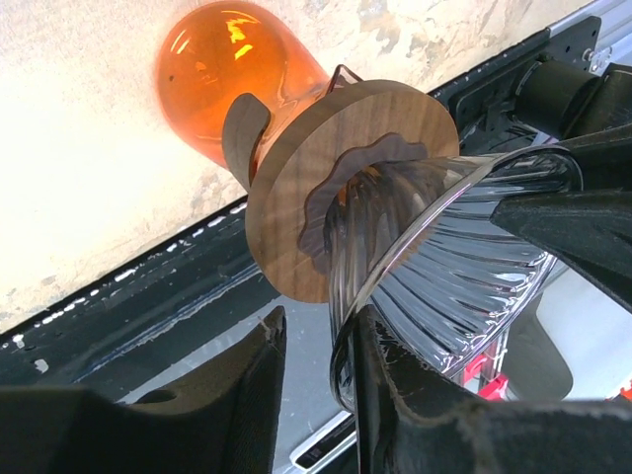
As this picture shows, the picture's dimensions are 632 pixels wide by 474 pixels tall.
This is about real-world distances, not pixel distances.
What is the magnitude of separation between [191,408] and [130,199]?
0.236m

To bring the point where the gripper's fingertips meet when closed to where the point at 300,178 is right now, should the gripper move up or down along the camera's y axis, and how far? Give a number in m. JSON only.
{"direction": "up", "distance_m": 0.046}

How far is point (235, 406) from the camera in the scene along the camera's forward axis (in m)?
0.073

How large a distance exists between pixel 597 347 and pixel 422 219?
2903 millimetres

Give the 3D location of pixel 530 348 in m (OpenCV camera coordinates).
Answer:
(1.263, 0.653, 2.384)

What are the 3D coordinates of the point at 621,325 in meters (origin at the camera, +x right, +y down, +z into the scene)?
(1.879, 0.544, 2.442)

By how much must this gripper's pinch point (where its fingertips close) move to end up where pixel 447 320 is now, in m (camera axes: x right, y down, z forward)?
(0.053, 0.009, 0.030)

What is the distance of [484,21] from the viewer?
1.121 ft

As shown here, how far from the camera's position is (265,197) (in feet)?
0.472

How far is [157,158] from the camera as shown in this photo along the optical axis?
267 millimetres

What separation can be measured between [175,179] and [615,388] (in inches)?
111.55

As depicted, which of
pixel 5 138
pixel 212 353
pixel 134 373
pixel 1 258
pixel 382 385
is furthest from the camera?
pixel 212 353

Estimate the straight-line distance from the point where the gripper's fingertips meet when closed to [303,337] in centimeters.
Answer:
31.9

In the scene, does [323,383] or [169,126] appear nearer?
[169,126]

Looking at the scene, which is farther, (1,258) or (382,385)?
(1,258)

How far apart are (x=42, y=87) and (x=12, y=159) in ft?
0.136

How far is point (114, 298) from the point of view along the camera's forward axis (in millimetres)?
306

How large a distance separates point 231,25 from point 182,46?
0.095ft

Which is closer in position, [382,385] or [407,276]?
[382,385]

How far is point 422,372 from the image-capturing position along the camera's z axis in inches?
3.37

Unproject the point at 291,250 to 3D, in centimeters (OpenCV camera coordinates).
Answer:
(-0.9, 0.5, 16.2)

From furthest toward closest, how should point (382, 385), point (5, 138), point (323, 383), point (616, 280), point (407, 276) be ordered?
point (323, 383), point (5, 138), point (407, 276), point (616, 280), point (382, 385)

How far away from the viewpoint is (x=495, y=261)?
0.171 m

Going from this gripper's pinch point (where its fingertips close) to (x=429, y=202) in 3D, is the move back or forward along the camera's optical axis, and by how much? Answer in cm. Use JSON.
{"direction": "back", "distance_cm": 3.4}

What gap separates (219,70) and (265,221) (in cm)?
12.9

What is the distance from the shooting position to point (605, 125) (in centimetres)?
31.8

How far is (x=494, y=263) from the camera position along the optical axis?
172 mm
